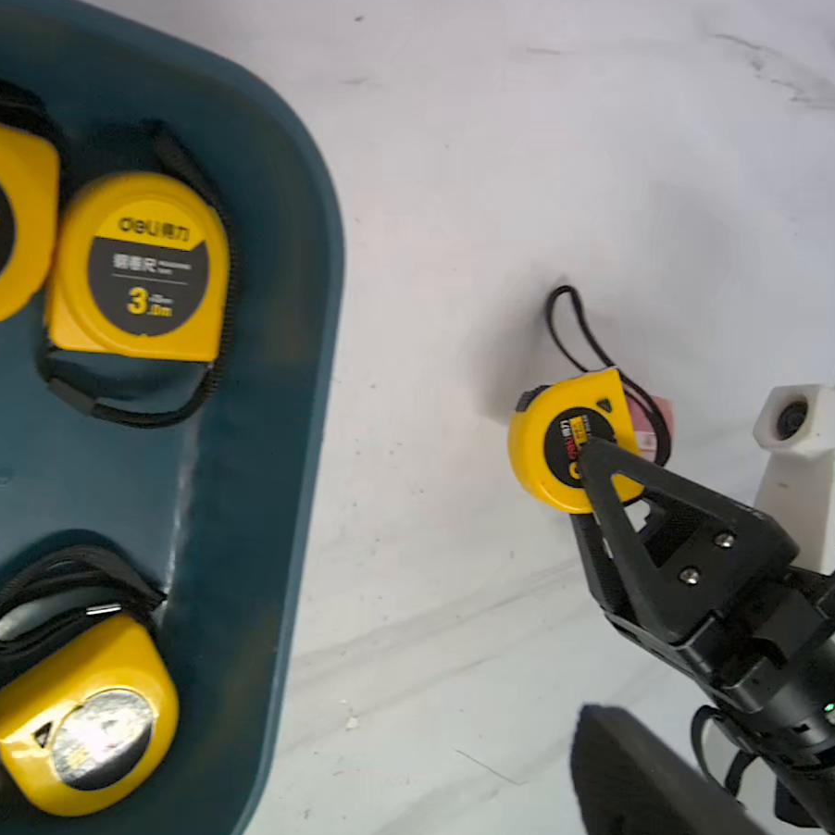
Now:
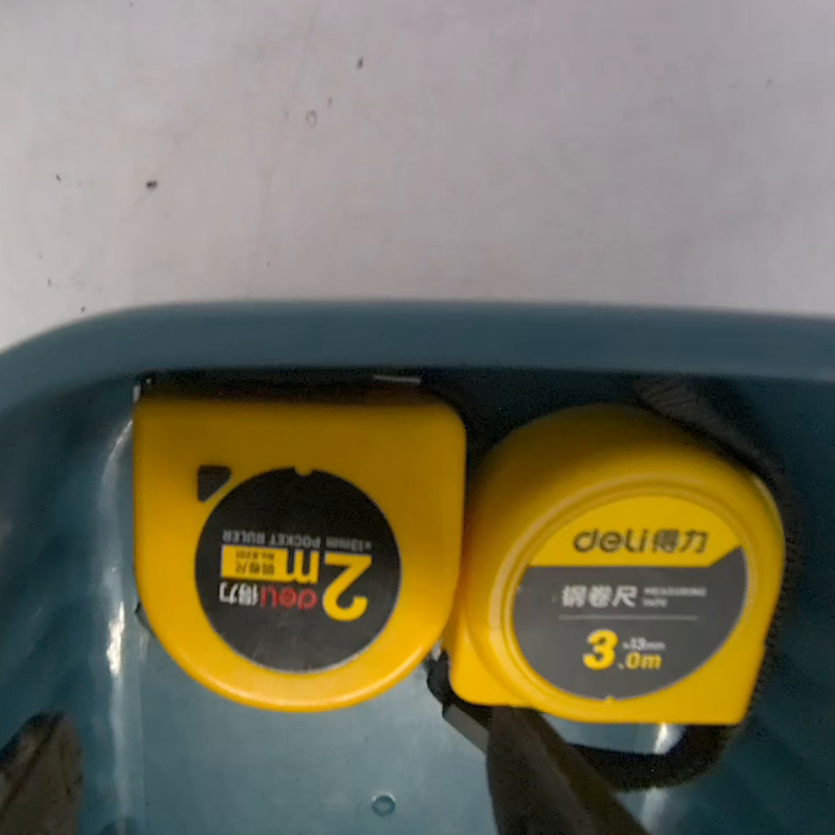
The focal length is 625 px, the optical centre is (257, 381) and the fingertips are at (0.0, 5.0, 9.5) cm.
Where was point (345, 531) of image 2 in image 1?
out of view
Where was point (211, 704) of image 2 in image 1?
out of view
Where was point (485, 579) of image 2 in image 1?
[70, 248]
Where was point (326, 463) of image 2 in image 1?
out of view
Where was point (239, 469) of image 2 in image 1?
out of view
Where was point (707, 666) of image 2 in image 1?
[194, 317]
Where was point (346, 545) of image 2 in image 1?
out of view
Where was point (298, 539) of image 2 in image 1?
out of view
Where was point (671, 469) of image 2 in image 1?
[168, 187]
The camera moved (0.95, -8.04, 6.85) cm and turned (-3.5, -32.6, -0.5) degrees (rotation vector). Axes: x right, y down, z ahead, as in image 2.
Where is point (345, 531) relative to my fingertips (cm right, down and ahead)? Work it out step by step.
In image 1: out of view, so can't triangulate
Depth by eye ≈ 10.4 cm
Right of the camera ≈ 1.5 cm
Down from the camera ≈ 2.3 cm
From the fingertips = (right, down, depth) − fingertips = (1.5, 2.3, 10.4) − (0.0, 5.0, 9.5) = (1.5, -2.7, 0.9) cm
Between the fingers? no
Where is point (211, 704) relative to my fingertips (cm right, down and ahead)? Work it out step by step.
In image 1: out of view, so can't triangulate
Depth by eye ≈ 14.4 cm
Right of the camera ≈ -1.1 cm
Down from the camera ≈ 7.0 cm
From the fingertips = (right, down, depth) − fingertips = (-1.1, 7.0, 14.4) − (0.0, 5.0, 9.5) = (-1.1, 2.0, 4.9) cm
Between the fingers? no
